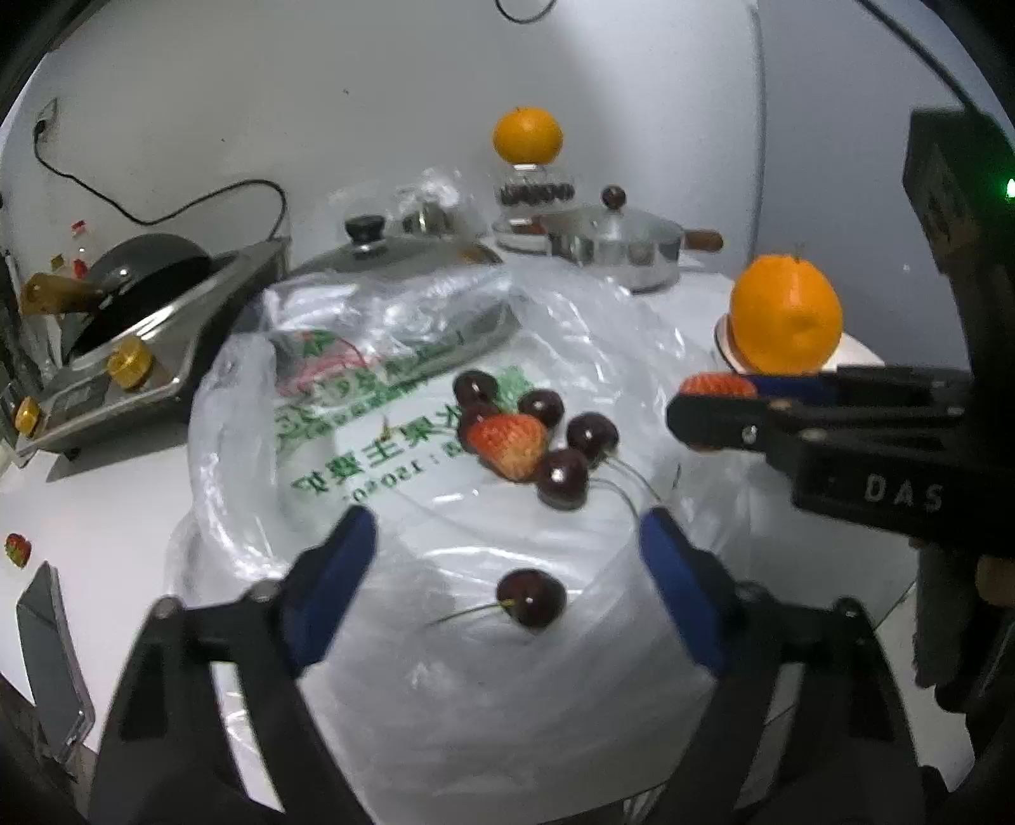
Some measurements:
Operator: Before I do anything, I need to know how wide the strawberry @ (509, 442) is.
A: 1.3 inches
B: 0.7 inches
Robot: A
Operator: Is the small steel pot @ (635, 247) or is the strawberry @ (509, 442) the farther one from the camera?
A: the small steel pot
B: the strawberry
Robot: A
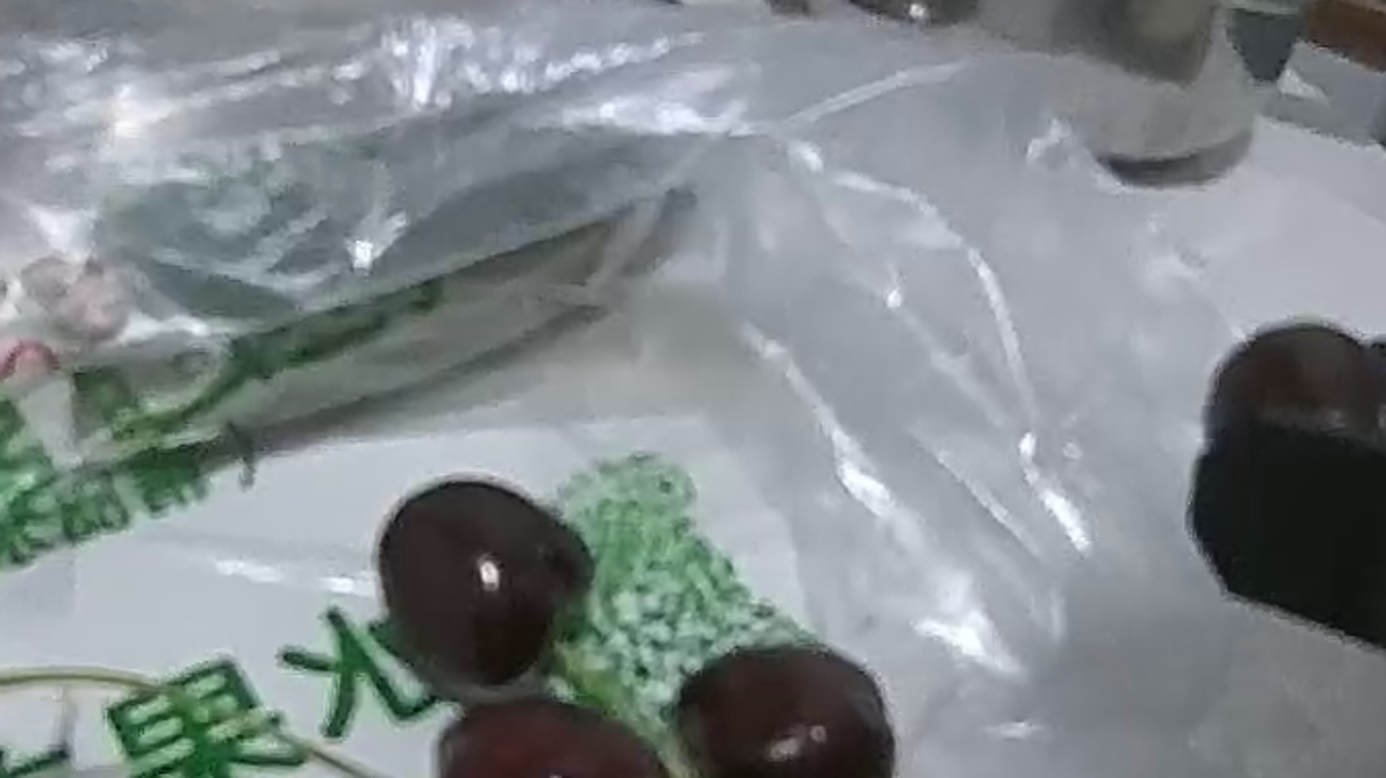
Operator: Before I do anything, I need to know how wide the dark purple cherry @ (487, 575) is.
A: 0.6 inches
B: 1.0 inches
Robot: B
